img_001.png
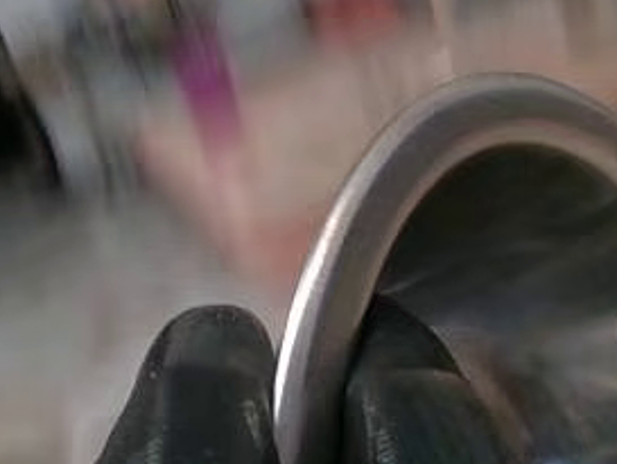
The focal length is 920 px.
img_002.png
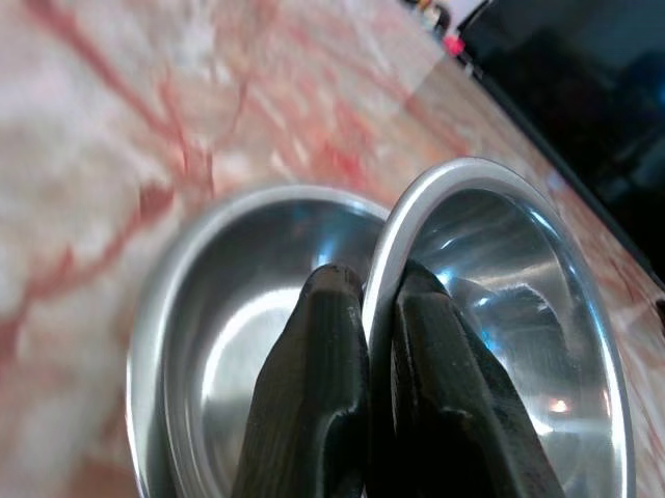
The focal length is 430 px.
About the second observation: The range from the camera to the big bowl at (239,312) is 165 millimetres.
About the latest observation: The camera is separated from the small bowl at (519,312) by 154 millimetres.
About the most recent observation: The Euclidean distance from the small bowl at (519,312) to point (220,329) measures 108 millimetres.
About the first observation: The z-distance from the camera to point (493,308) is 140 millimetres.
